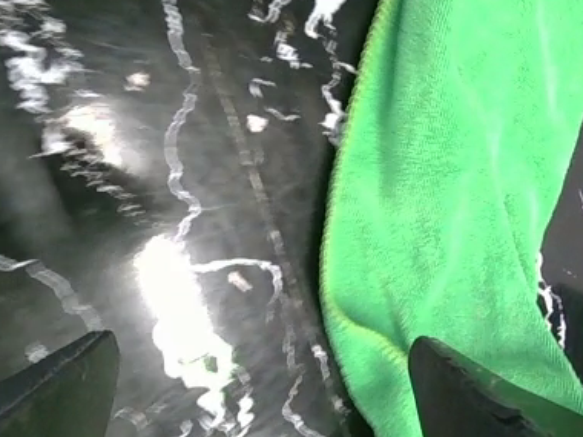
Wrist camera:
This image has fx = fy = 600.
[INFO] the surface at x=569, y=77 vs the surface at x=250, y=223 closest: The surface at x=250, y=223
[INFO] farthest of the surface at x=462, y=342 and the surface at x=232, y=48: The surface at x=462, y=342
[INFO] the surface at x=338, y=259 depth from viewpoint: 260 mm
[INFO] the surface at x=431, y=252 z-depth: 283 mm
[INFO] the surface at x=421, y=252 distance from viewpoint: 280 mm
